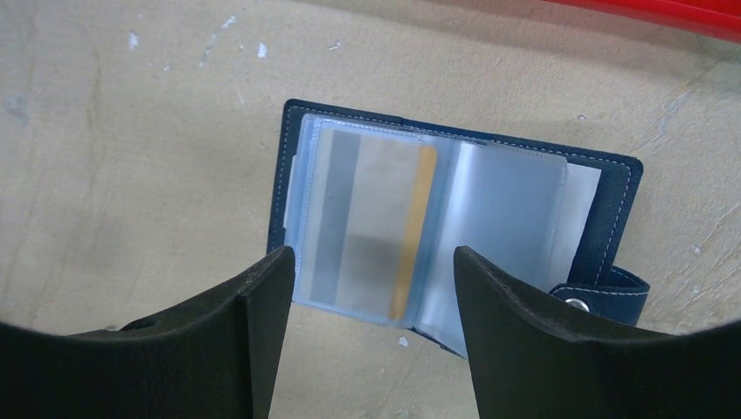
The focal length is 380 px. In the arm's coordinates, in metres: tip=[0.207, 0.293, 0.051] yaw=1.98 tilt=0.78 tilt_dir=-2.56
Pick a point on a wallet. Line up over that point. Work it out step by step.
Wallet: pixel (397, 188)
Spot straight below the gripper: (385, 239)
Gap right in the image ≈ 0.005 m
Gap up in the image ≈ 0.025 m
Image right, in the arm's axes = (cos(yaw), sin(yaw)) = (cos(1.98), sin(1.98)) = (-0.398, 0.917)
Image up, in the arm's axes = (-sin(yaw), cos(yaw)) = (-0.917, -0.398)
Move = gap right × image right + gap up × image up = 0.005 × (-0.398, 0.917) + 0.025 × (-0.917, -0.398) = (-0.025, -0.005) m
Goal = tip + move = (0.207, 0.293) + (-0.025, -0.005) = (0.182, 0.288) m
Distance to move = √((-0.025)² + (-0.005)²) = 0.025 m
Lined up already (within 0.02 m)? 0.025 ≥ 0.02, so no
